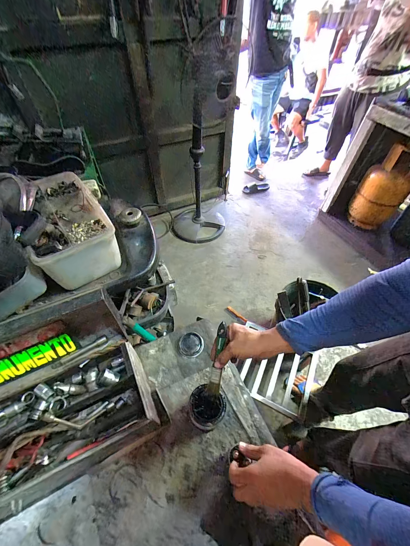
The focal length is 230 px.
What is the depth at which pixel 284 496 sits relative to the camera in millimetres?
388

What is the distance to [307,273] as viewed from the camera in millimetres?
1660

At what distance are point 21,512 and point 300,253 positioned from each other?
1.832m

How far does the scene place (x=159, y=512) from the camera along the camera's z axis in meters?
0.483

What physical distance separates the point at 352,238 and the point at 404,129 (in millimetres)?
773

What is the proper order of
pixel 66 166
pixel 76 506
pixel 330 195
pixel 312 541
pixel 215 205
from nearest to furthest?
1. pixel 312 541
2. pixel 76 506
3. pixel 66 166
4. pixel 330 195
5. pixel 215 205

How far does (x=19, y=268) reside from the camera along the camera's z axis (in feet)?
1.372

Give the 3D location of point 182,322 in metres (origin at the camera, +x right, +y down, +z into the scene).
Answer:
(-0.140, 0.318, 1.477)

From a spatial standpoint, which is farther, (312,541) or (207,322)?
(207,322)

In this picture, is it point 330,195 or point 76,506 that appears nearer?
point 76,506

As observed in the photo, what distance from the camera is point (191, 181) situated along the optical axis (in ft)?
6.247

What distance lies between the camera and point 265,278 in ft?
5.285

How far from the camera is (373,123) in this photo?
52.47 inches

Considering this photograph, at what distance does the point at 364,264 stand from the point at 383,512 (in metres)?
1.703

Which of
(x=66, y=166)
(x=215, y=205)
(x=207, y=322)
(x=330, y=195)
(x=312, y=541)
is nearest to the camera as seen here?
(x=312, y=541)

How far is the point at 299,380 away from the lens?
1120 mm

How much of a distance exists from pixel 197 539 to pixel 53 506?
0.307 metres

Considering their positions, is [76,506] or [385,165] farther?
[385,165]

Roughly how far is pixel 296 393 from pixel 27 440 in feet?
3.456

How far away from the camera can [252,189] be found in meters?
2.351

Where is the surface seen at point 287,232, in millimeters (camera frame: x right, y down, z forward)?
(702, -344, 1960)

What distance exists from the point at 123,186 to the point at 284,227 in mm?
1405

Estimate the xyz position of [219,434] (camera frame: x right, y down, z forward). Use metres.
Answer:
(0.035, 0.398, 0.569)
